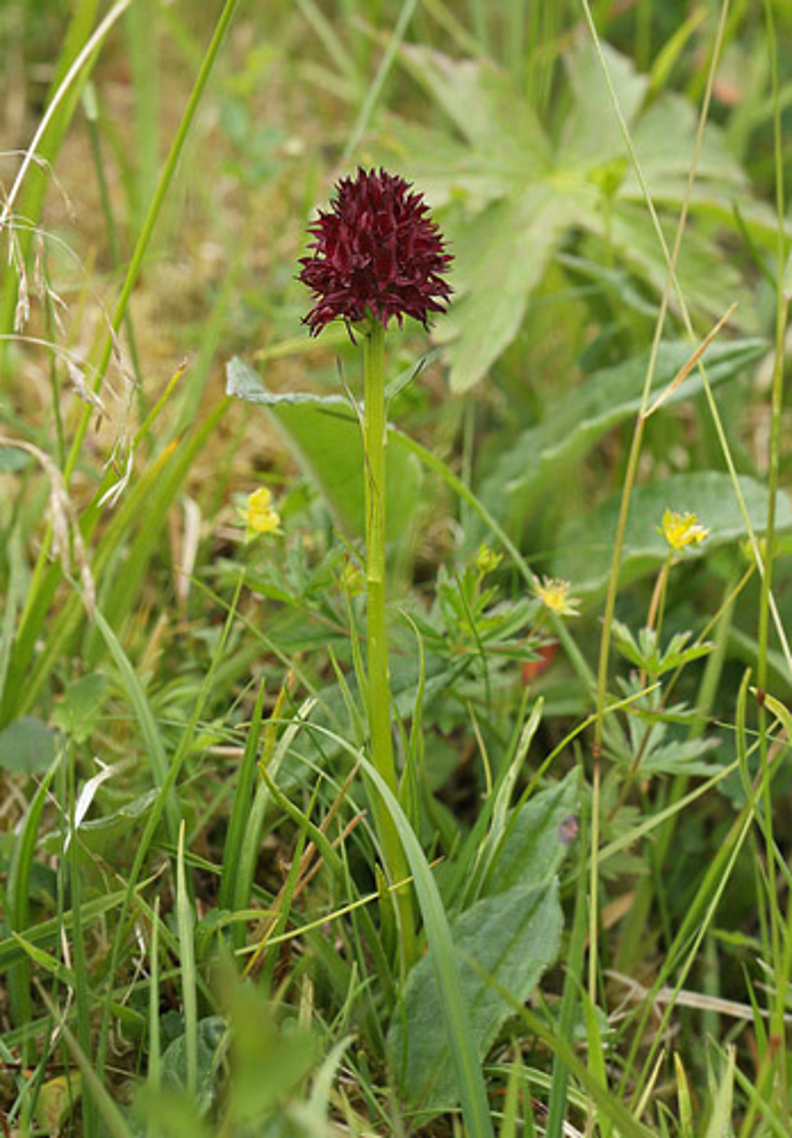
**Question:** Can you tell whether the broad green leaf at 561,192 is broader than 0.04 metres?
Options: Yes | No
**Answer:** Yes

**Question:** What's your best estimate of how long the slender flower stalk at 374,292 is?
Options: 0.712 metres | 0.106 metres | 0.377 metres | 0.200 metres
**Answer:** 0.106 metres

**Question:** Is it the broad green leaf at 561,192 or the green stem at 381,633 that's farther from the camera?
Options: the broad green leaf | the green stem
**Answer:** the broad green leaf

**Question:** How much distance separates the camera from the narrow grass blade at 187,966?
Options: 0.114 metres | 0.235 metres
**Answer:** 0.235 metres

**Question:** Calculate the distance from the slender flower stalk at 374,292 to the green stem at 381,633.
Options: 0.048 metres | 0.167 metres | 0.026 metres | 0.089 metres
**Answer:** 0.048 metres

